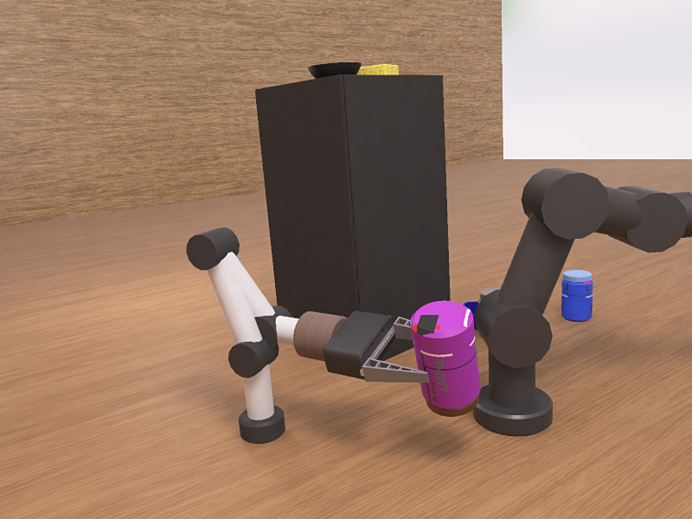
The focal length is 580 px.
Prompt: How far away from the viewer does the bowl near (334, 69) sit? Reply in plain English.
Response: The depth of the bowl near (334, 69) is 1.15 m.

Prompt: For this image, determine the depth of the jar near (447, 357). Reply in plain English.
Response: In this image, the depth of the jar near (447, 357) is roughly 0.73 m.

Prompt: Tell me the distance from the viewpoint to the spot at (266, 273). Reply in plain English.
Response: The scene depth at the spot at (266, 273) is 2.01 m.

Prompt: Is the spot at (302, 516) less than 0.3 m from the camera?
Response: No.

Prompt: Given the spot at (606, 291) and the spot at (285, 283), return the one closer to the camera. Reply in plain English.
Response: Between the spot at (606, 291) and the spot at (285, 283), the one more in the foreground is the spot at (285, 283).

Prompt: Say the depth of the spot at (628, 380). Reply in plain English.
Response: From the lens, the spot at (628, 380) is about 1.03 m away.

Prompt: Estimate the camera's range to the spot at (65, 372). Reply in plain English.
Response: Along the camera's viewing axis, the spot at (65, 372) is 1.26 m out.

